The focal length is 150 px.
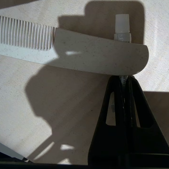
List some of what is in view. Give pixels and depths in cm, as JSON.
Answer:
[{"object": "comb", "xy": [89, 54], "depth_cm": 10.1}]

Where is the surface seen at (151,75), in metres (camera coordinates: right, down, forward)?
(0.049, -0.007, 0.107)

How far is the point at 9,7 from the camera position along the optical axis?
0.110m

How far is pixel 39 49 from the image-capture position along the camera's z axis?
0.111 m

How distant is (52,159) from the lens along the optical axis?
15.2cm

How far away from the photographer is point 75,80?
119 millimetres

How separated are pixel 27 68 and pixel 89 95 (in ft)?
0.163

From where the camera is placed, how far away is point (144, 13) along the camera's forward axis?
0.313 feet

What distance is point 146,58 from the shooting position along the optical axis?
100 mm

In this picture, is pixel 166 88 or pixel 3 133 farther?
pixel 3 133

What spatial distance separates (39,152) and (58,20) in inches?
4.68

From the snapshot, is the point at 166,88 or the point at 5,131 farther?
the point at 5,131

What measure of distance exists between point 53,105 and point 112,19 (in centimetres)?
8.0

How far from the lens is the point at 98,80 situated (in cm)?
11.6

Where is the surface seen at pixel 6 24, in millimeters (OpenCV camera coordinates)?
(-51, -40, 111)

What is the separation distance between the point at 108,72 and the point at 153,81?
3.6cm

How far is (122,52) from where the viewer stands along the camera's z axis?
0.096 meters

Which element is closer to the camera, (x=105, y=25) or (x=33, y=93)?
(x=105, y=25)
